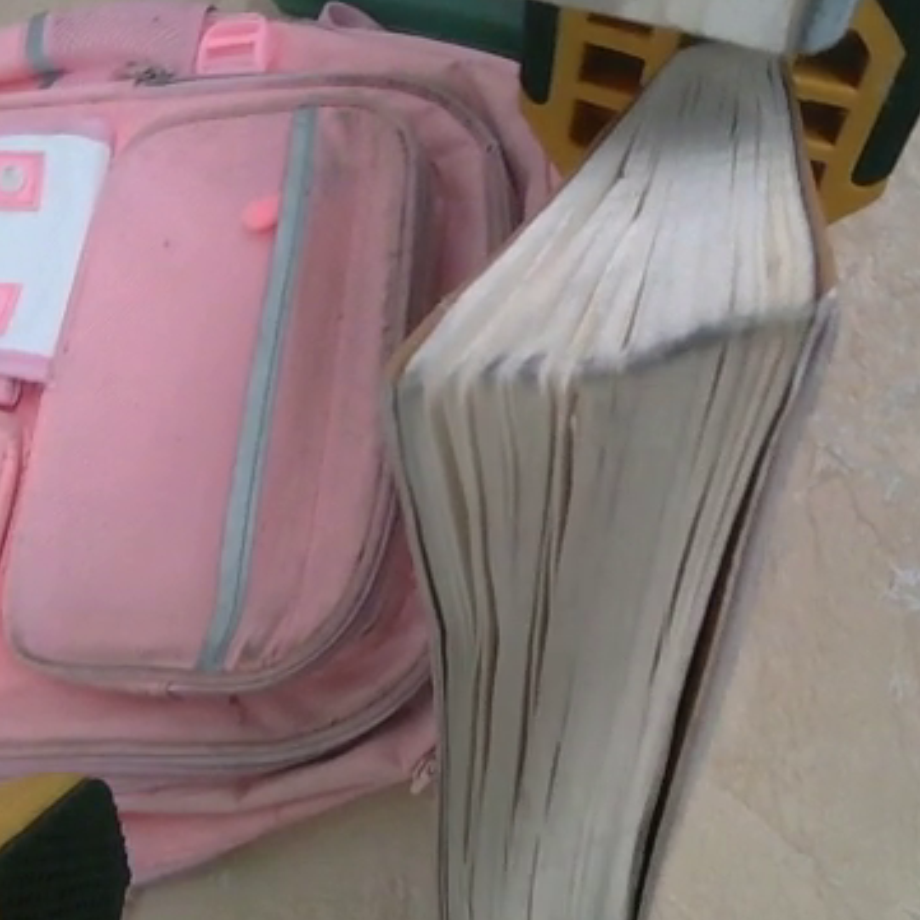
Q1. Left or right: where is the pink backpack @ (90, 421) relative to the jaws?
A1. For alignment with the pink backpack @ (90, 421), the direction of travel is left.

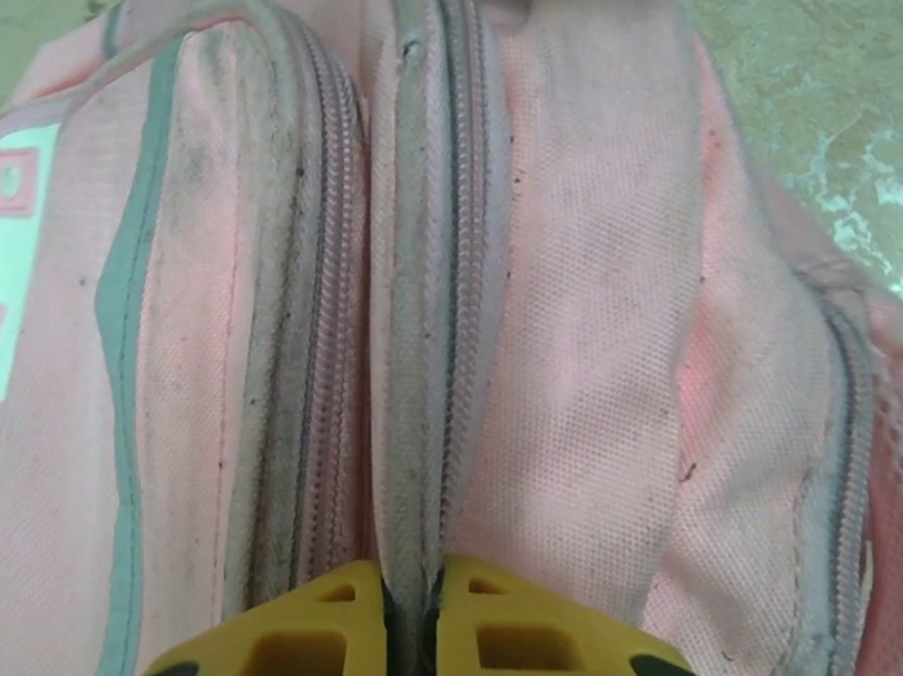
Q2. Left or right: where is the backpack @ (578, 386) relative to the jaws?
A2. For alignment with the backpack @ (578, 386), the direction of travel is right.

